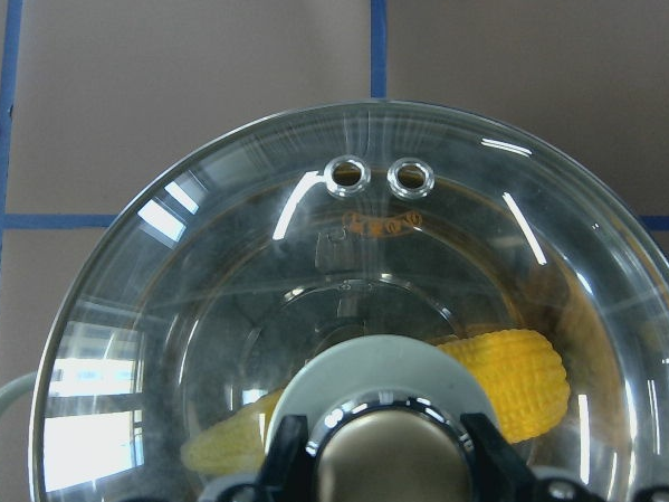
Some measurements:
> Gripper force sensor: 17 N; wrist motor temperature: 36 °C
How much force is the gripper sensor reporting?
The gripper force sensor is reporting 17 N.
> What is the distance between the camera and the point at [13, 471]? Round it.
32 centimeters
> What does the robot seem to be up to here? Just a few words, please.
Handling a clear pot lid
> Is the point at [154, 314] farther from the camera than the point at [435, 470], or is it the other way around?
the point at [154, 314]
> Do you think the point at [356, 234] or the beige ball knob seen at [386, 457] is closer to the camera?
the beige ball knob seen at [386, 457]
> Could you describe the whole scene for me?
A round glass lid with a metal rim and a knob on top fills most of the view, with bright light reflecting off it. Yellow pieces that look like corn can be seen through the glass. Behind it is a greyish-brown tiled surface with blue lines between the tiles.
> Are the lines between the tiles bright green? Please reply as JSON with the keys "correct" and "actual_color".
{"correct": false, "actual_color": "blue"}
